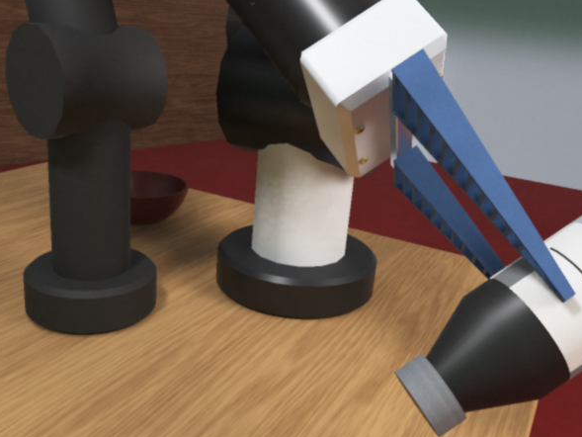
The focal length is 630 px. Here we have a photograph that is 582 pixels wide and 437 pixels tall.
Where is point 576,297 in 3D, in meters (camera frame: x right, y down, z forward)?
(0.105, 0.029, 0.231)

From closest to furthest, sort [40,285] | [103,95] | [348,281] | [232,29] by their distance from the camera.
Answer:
[103,95] → [40,285] → [348,281] → [232,29]

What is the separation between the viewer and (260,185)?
1.691 feet

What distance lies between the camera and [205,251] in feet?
2.024

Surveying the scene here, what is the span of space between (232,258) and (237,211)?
0.751ft

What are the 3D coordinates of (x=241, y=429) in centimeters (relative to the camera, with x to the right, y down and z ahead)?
(-2.9, 12.3, 36.8)

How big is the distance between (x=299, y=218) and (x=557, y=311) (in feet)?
0.940

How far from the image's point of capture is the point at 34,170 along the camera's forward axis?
2.714 feet

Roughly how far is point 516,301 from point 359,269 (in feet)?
0.929

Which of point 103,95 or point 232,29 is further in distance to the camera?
point 232,29

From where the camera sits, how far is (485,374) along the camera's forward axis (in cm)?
23.4

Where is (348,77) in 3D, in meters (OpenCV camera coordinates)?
(0.023, -0.057, 0.256)

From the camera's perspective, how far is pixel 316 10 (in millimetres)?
281

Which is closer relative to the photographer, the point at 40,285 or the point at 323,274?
the point at 40,285

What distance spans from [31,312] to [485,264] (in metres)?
0.326

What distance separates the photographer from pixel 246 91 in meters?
0.475

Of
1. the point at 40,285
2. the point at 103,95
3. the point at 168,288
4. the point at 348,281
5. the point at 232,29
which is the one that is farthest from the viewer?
the point at 232,29

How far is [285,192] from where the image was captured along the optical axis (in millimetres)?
496

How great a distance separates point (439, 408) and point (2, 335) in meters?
0.329

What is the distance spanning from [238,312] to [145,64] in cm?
20.2

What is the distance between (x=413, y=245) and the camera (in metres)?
0.682

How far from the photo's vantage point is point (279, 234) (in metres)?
0.508
